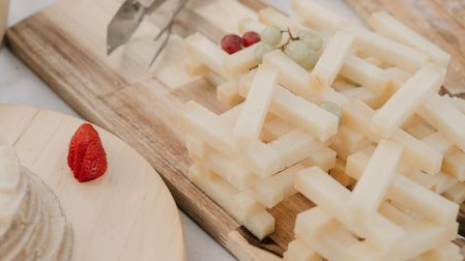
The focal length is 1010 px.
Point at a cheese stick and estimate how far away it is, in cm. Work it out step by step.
Position in the image: (407, 99)
Opposite edges: (374, 132), (440, 67)
Size in the image = √((440 - 374)² + (132 - 67)²) = 93 px
True size ≈ 7.4 cm
Depth = focal length · true size / size in the image = 1010 · 7.4 / 93 = 80.4 cm
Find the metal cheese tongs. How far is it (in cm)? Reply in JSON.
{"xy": [140, 11], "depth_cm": 108.1}
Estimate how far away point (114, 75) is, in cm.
101.9
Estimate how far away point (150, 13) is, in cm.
112.6
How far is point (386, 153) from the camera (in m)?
0.773
